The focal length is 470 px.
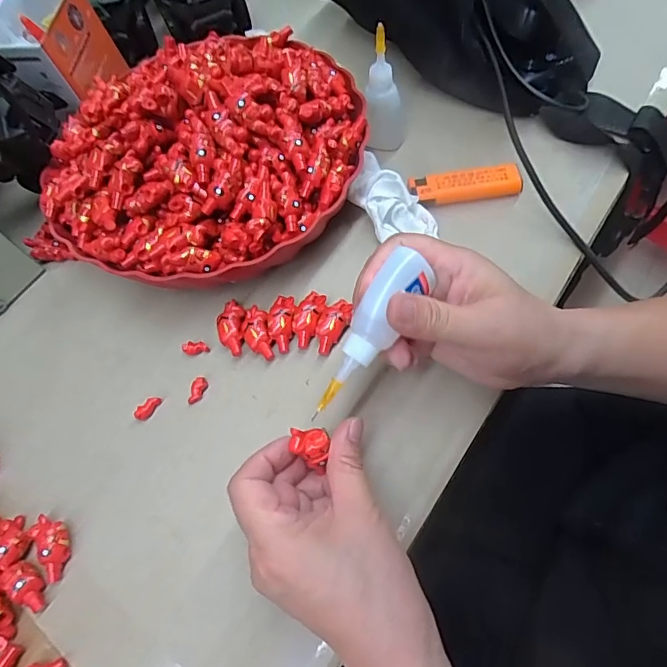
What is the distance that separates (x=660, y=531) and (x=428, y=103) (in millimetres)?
348

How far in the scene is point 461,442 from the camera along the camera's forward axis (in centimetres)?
28.8

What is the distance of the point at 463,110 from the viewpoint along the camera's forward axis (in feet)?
1.317

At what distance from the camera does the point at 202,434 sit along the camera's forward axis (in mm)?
304

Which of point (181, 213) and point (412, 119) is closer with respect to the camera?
point (181, 213)

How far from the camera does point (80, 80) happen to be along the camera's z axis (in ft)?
1.301

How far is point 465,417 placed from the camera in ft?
0.954

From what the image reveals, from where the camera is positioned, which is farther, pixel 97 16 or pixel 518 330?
pixel 97 16

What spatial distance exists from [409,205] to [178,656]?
30.2 cm

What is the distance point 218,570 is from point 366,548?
102 millimetres

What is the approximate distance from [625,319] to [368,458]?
6.78 inches

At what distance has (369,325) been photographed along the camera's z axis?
0.770 feet

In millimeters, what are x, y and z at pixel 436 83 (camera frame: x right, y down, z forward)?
(89, -215, 407)

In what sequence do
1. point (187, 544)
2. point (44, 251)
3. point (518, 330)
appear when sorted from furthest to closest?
point (44, 251)
point (187, 544)
point (518, 330)

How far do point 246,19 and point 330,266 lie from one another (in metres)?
0.307

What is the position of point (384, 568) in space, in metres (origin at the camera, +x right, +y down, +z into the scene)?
(0.023, 0.105, 0.212)

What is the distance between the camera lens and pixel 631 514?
9.68 inches

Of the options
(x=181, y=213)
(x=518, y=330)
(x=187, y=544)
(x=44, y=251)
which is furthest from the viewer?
(x=44, y=251)

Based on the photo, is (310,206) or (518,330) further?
(310,206)

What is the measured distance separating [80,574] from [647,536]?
0.995 ft

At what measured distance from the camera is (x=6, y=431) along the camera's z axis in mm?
323

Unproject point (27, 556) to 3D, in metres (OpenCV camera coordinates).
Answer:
(-0.181, 0.132, 0.279)

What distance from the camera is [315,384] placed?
307 mm
